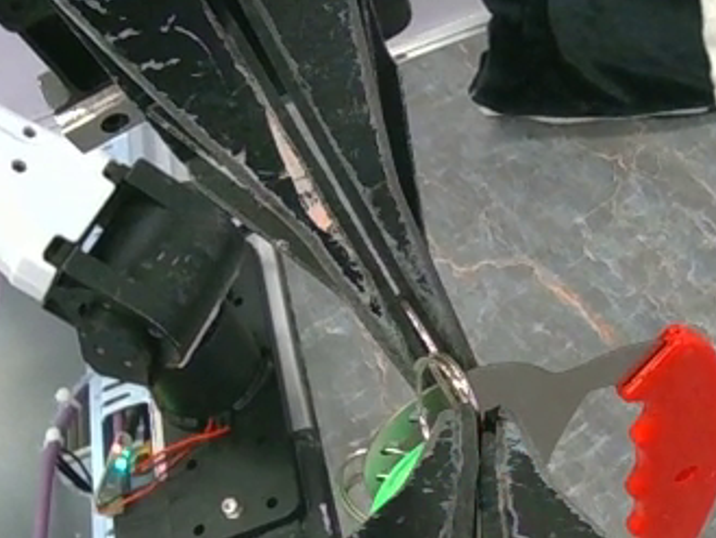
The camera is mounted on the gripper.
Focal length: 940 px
Pixel x=92, y=292 and pixel x=532, y=127 differ in depth, and the closer of them is pixel x=92, y=292.
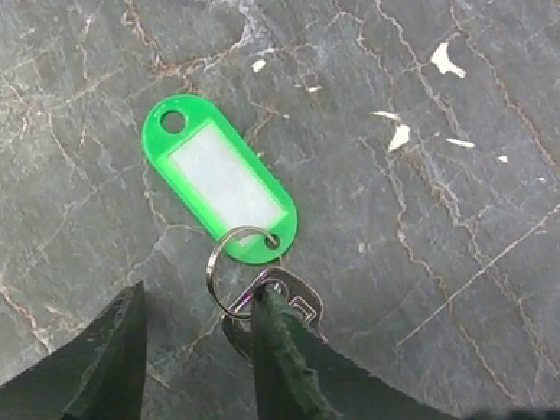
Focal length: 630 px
Pixel x=477, y=337 and pixel x=3, y=419 differ in depth, and the closer of them is pixel x=3, y=419.
